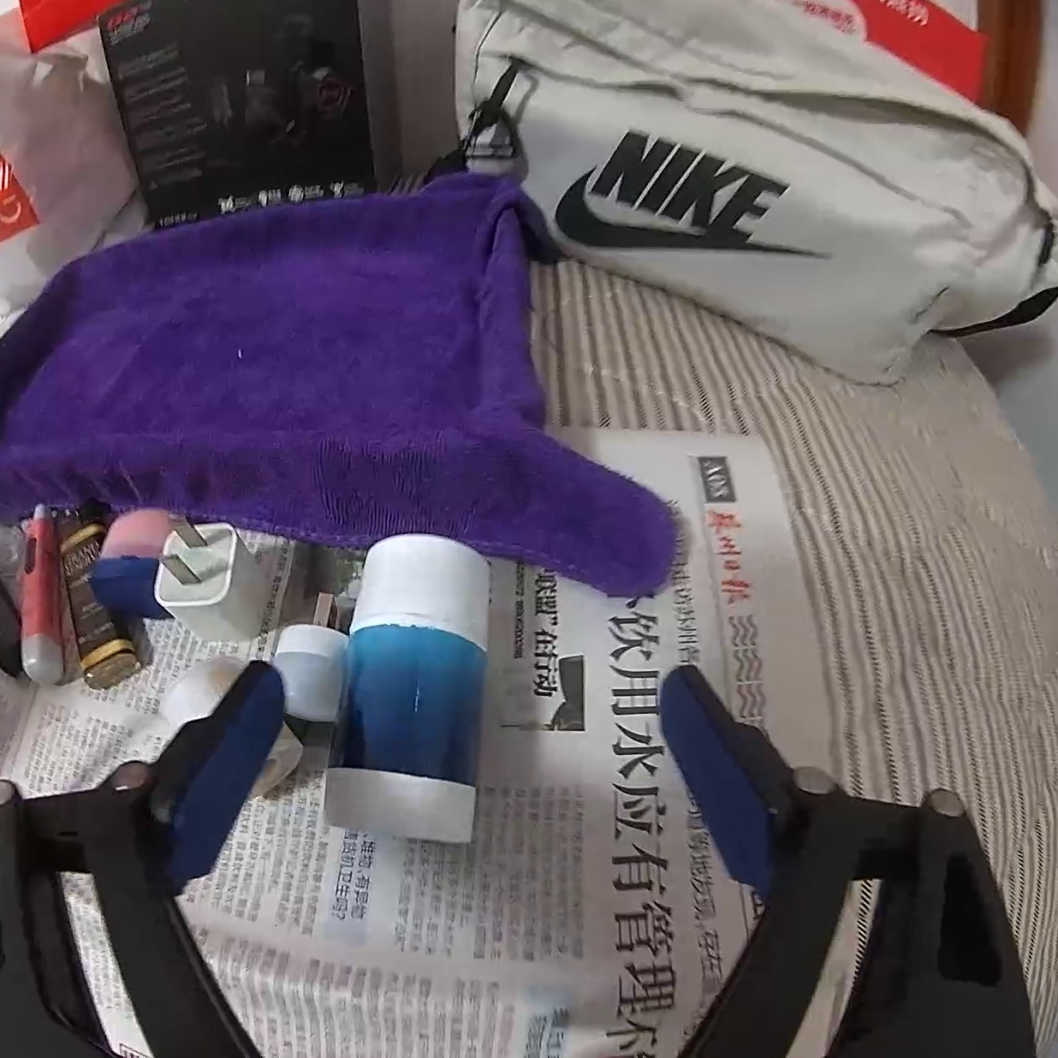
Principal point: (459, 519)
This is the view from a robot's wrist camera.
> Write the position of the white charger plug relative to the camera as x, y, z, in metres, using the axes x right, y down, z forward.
[-0.077, 0.016, 0.138]
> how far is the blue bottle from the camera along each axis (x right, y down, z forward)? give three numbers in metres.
[-0.014, 0.037, 0.115]
